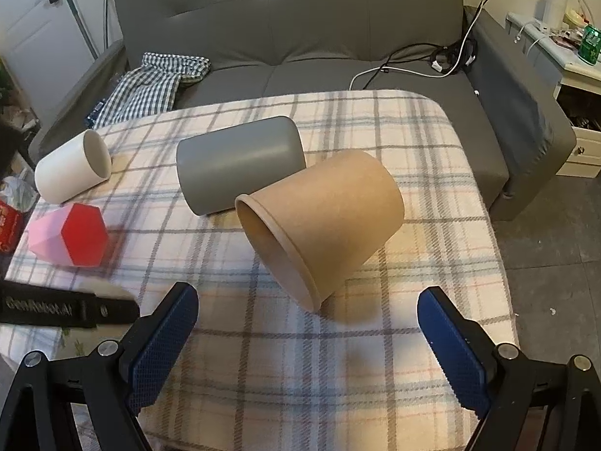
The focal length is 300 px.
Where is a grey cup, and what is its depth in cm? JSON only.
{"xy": [238, 164], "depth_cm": 22.5}
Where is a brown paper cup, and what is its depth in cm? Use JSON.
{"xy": [323, 217], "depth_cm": 16.3}
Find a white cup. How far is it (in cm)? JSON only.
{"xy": [70, 166], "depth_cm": 27.1}
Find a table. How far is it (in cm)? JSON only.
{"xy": [357, 364], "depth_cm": 17.8}
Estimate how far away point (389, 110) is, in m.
0.334
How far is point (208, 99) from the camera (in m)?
0.763
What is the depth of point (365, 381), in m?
0.170
